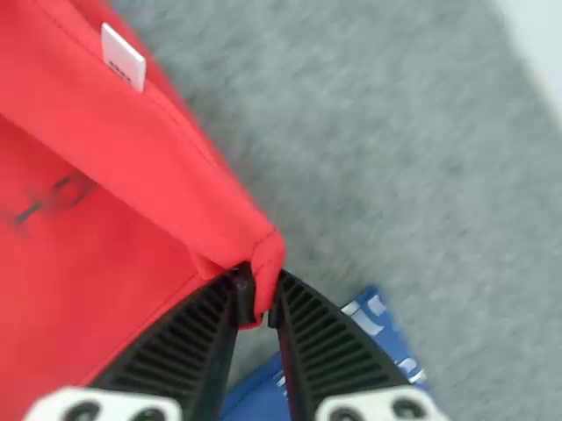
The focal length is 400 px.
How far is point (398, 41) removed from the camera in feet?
0.906

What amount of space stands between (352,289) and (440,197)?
0.101m

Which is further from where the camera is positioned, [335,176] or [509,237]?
[509,237]

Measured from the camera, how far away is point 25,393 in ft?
0.550

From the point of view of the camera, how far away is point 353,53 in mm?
259

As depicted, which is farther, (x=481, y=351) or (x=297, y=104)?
(x=481, y=351)

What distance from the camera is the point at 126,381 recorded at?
0.080 meters

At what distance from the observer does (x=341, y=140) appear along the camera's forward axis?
257 mm

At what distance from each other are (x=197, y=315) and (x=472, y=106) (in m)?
0.292

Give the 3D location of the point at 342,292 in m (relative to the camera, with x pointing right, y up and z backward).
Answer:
(0.043, -0.056, -0.260)

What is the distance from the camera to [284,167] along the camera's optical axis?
238 mm

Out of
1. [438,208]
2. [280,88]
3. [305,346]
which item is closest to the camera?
[305,346]

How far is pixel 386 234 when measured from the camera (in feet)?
0.907

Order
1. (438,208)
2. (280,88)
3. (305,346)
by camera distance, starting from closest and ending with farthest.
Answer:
1. (305,346)
2. (280,88)
3. (438,208)

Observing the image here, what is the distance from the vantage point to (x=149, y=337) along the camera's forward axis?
9.2 cm

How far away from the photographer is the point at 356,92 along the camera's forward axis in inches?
10.28

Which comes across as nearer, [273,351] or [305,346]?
[305,346]

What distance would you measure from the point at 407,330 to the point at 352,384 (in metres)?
0.228

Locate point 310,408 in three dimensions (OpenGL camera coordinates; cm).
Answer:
(0.6, -3.8, -7.6)

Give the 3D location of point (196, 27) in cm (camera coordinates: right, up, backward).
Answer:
(-4.3, 9.5, -21.2)

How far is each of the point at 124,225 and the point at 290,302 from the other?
100mm

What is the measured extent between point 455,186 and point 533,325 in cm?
16.4

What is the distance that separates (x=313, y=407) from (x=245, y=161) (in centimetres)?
16.5
